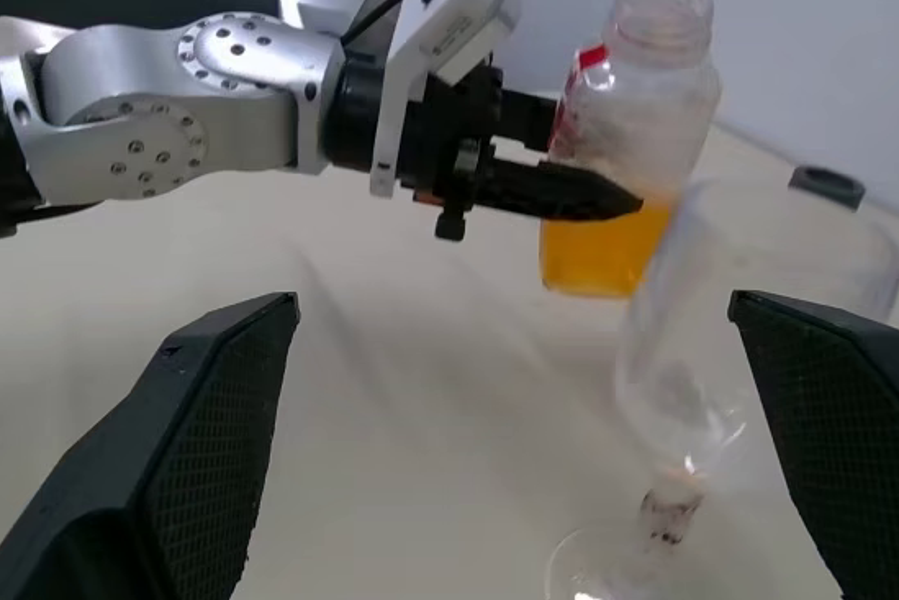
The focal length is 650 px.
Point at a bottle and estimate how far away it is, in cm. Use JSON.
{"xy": [642, 92], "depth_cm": 25.9}
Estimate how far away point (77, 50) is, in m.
0.232
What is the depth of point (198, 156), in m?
0.256
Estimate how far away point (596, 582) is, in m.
0.258
